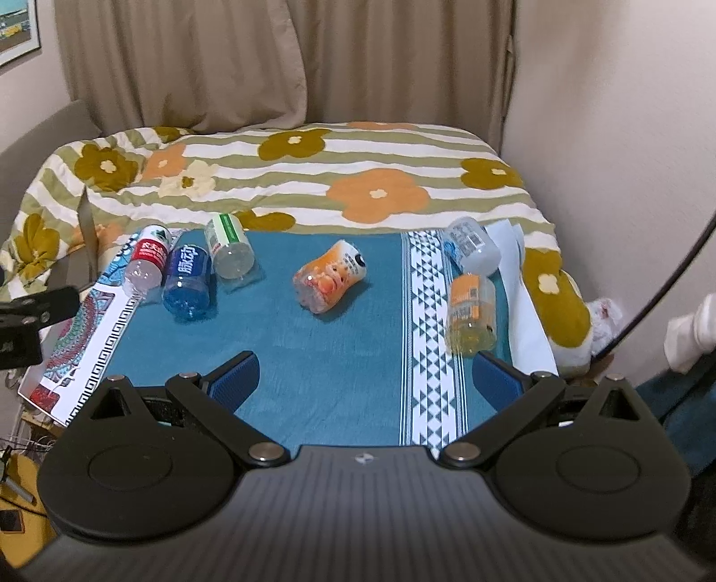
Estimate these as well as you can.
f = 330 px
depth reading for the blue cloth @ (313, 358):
37.2 cm
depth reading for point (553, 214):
100.7 cm
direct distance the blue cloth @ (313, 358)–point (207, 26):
148.4 cm
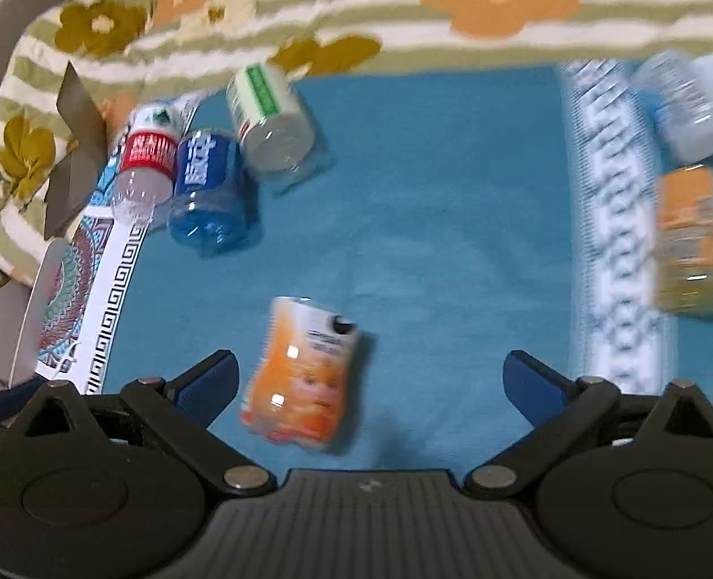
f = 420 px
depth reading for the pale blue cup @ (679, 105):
21.2 cm
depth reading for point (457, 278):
28.2 cm
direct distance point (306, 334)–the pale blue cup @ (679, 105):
29.9 cm
